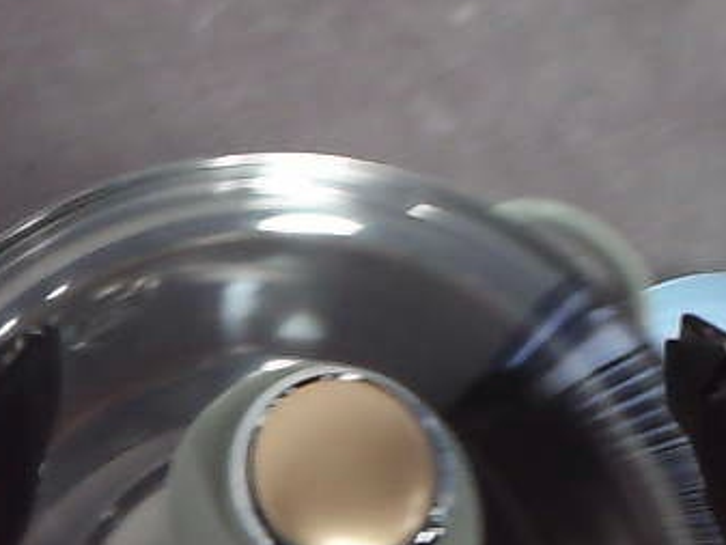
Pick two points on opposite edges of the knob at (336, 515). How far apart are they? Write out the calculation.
Actual size ≈ 6.6 cm
Opposite edges: (171, 515), (479, 515)
Size in the image = 479 - 171 = 308 px
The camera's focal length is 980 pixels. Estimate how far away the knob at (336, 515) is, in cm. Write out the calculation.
Distance from the camera = focal length × actual size / size in the image = 980 × 6.6 / 308 = 21.0 cm
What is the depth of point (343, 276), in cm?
31.2
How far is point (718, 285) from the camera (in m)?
0.47
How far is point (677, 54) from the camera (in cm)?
59.2
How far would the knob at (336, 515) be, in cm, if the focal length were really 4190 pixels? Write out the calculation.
Distance from the camera = focal length × actual size / size in the image = 4190 × 6.6 / 308 = 89.8 cm
